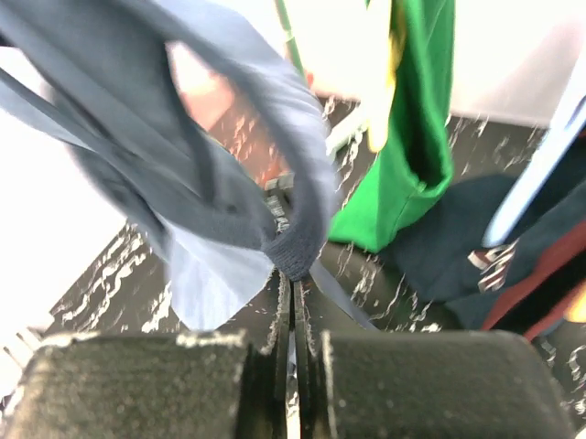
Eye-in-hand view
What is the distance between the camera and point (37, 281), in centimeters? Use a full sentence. The distance between the lens and point (37, 281) is 67.0 centimeters.
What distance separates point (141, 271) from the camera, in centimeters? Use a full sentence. The camera sees point (141, 271) at a depth of 68.1 centimeters.
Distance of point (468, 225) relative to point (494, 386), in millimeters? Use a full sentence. The Euclidean distance from point (494, 386) to point (468, 225) measures 475 millimeters.
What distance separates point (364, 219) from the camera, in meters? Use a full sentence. The camera sees point (364, 219) at a depth of 0.577 meters.
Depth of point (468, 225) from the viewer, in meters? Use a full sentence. The z-distance from the camera to point (468, 225) is 0.460 meters.
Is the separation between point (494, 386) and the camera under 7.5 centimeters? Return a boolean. true
